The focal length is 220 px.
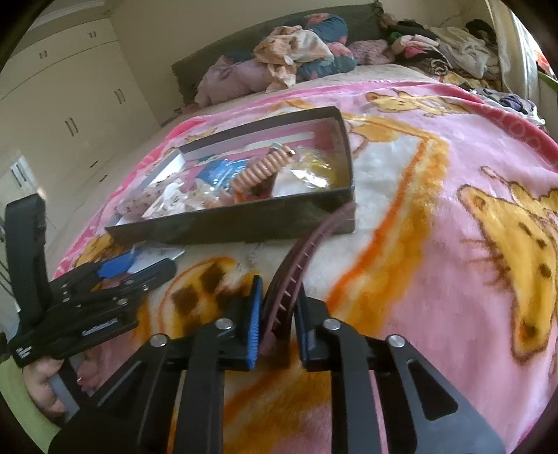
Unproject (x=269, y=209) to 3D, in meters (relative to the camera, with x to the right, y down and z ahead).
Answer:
(-0.005, -0.014, 0.144)

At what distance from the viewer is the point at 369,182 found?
0.18m

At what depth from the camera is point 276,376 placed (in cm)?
9.6

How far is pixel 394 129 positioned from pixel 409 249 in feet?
0.69

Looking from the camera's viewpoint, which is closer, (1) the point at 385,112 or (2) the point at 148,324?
(2) the point at 148,324

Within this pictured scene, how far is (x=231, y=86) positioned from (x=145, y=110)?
1936 millimetres

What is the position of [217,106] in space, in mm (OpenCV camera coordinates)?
(-376, -777, 1154)

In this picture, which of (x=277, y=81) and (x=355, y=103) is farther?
(x=277, y=81)

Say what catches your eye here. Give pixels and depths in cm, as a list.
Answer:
- curved maroon comb [296, 265]: 10.3 cm

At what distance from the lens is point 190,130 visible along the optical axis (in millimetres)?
641

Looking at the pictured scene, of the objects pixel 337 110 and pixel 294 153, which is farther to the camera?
pixel 337 110

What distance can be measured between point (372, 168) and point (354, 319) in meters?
0.15

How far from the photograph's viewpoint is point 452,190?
5.17 inches

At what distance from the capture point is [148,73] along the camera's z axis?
5.873ft

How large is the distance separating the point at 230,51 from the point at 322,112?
6.323 ft

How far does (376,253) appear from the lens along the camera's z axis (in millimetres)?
127

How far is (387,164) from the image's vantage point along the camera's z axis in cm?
19.0

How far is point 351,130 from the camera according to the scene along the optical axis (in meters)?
0.28
